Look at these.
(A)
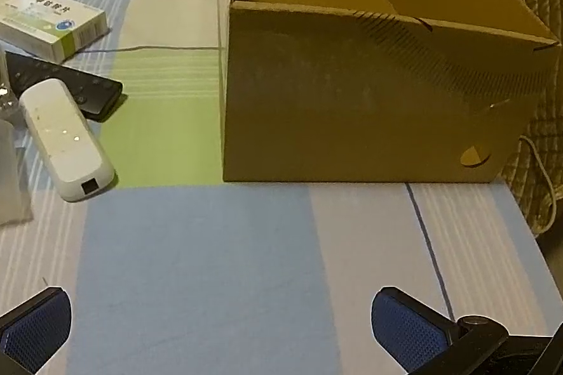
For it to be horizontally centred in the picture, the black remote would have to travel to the right.
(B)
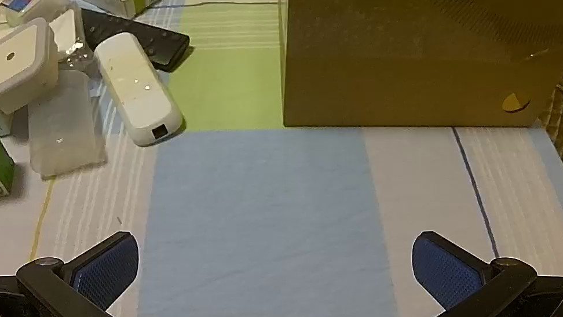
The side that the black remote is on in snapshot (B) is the left.
